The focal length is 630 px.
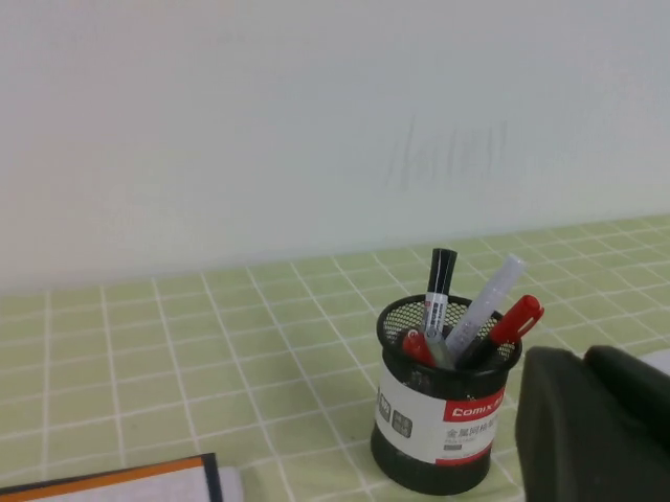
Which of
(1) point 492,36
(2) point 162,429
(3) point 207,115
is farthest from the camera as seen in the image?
(1) point 492,36

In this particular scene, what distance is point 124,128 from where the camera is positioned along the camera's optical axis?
1.920 feet

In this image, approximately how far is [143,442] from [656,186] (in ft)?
2.354

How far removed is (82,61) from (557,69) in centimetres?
49.3

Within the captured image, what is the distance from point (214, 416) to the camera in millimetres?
472

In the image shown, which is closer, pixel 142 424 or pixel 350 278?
pixel 142 424

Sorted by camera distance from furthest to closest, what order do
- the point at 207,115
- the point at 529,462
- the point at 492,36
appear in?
the point at 492,36
the point at 207,115
the point at 529,462

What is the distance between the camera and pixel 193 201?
0.639 m

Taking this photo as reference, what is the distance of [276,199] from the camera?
2.192ft

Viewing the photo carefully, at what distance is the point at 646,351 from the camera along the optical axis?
566 millimetres

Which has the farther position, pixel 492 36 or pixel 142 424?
pixel 492 36

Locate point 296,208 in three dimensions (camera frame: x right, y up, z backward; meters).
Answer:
(-0.034, 0.054, -0.680)

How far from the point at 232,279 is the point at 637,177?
534 mm

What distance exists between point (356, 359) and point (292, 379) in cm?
6.1

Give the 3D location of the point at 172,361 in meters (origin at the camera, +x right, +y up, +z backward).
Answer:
(-0.130, -0.085, -0.531)

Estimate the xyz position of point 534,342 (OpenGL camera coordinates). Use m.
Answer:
(0.185, -0.075, -0.573)

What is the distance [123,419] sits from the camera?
0.466m

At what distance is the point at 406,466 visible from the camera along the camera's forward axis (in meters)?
0.414

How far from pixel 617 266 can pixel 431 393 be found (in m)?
0.427

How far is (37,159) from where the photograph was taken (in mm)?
573

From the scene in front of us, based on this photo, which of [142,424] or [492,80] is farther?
[492,80]

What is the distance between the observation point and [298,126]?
639mm

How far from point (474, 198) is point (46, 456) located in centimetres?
52.5
